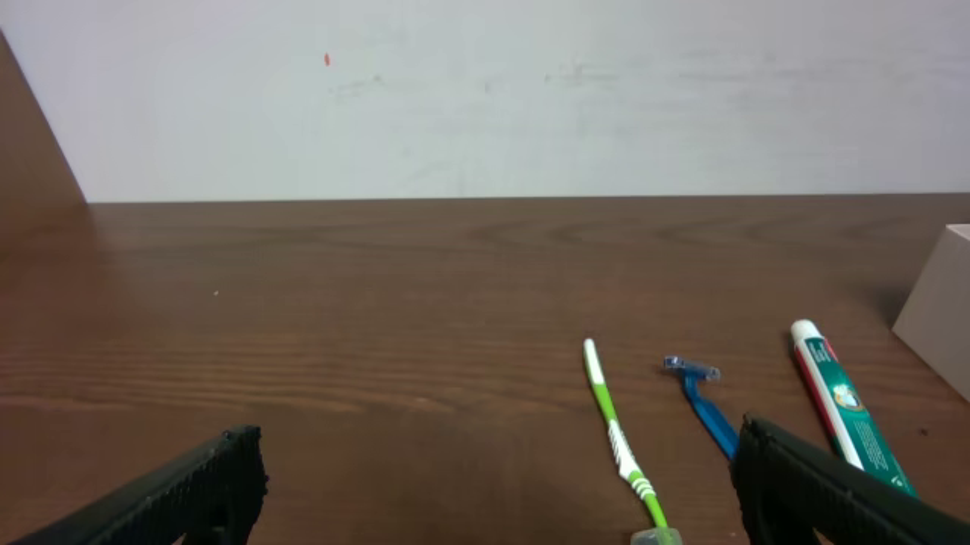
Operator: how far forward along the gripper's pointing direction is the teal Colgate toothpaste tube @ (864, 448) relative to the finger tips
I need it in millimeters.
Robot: 129 millimetres
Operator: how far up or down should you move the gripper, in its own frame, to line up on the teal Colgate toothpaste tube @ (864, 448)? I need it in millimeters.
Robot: Down 134 millimetres
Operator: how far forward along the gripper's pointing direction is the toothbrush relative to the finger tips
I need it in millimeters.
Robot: 121 millimetres
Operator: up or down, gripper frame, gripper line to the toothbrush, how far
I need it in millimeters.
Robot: Down 144 millimetres
